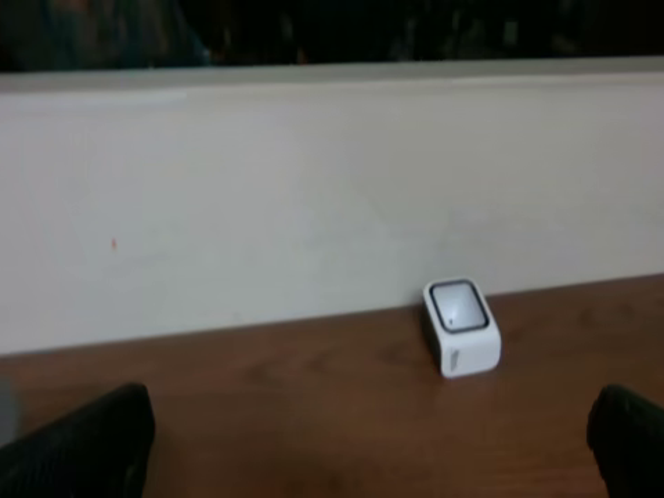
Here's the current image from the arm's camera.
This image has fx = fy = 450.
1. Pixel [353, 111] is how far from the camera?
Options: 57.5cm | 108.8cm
57.5cm
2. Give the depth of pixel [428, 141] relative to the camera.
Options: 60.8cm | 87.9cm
60.8cm
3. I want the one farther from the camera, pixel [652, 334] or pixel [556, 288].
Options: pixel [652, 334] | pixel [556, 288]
pixel [556, 288]
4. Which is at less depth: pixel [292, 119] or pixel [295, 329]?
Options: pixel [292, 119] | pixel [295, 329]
pixel [292, 119]
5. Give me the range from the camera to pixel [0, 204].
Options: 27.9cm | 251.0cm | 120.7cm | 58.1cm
58.1cm
